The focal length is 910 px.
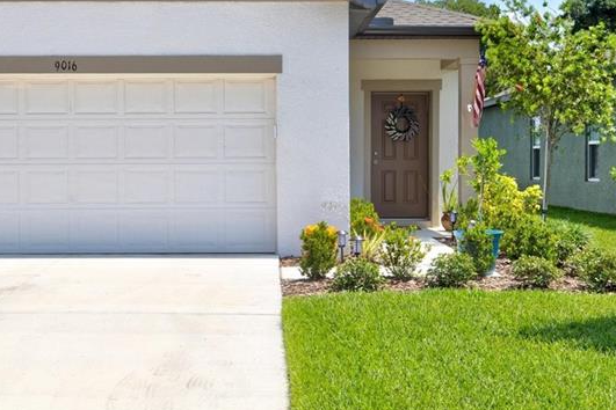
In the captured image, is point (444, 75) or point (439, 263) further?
point (444, 75)

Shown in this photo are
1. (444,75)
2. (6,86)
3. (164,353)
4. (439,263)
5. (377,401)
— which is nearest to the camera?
(377,401)

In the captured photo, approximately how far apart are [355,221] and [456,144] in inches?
166

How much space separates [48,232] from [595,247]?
283 inches

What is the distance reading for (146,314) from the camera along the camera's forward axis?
8770 millimetres

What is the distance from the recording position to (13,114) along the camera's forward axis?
40.9 ft

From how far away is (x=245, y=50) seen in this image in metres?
12.3

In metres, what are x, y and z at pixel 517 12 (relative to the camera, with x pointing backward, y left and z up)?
(-13.93, -3.16, 2.92)

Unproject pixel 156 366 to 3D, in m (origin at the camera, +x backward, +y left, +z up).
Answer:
(-7.01, 1.18, -1.25)

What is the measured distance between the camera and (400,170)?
16936mm

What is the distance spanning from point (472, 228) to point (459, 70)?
552 cm

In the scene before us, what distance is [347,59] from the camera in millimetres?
12327

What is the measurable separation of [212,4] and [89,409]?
7.48 meters

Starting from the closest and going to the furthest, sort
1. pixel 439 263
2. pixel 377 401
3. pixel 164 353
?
pixel 377 401
pixel 164 353
pixel 439 263

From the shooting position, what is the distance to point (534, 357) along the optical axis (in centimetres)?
691

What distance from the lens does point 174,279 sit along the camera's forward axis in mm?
10575

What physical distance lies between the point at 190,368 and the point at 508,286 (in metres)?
4.37

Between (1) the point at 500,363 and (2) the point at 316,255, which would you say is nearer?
(1) the point at 500,363

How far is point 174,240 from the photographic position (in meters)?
12.6

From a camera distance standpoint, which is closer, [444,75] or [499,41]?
[499,41]

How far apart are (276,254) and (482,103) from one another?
4.36 m

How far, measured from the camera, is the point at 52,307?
9046 millimetres

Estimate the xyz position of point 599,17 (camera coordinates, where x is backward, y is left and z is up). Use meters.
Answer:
(-33.99, -10.64, 6.87)
